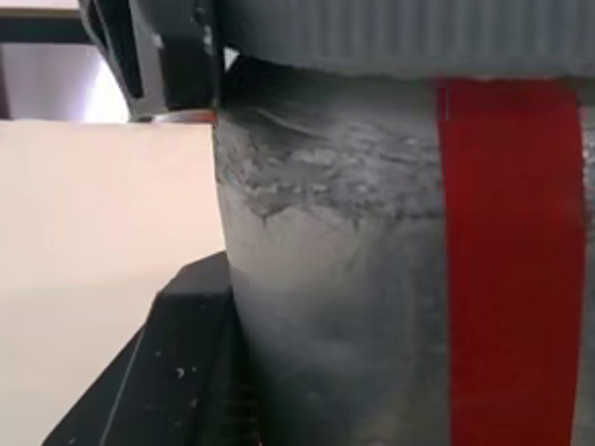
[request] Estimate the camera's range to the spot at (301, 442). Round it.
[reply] approximately 3 inches
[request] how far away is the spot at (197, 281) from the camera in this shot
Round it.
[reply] approximately 3 inches
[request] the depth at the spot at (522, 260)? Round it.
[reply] approximately 2 inches
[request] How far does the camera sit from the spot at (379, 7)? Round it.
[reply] approximately 2 inches
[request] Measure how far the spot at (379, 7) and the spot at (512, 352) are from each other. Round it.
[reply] approximately 1 inch
